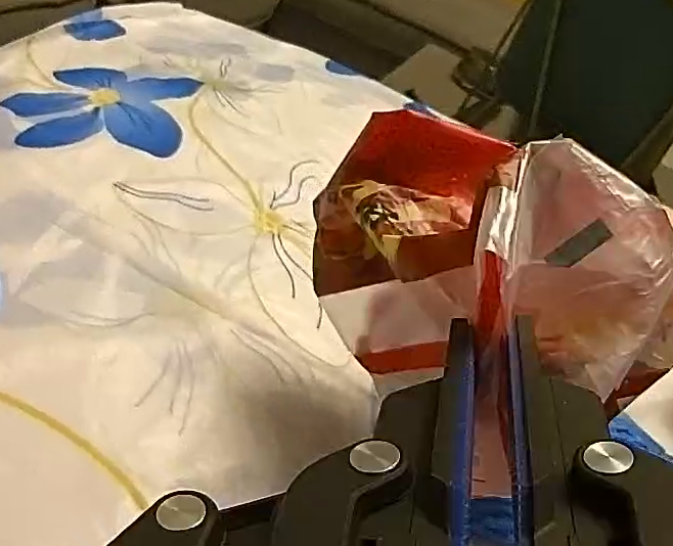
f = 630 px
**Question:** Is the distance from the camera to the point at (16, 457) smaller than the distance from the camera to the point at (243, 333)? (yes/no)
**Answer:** Yes

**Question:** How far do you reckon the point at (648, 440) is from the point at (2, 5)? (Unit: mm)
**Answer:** 786 mm

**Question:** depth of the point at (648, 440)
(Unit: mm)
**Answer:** 225 mm

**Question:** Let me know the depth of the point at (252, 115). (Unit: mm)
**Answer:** 296 mm

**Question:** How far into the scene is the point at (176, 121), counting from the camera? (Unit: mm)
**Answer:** 270 mm

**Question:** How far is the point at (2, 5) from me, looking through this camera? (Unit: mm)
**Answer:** 641 mm

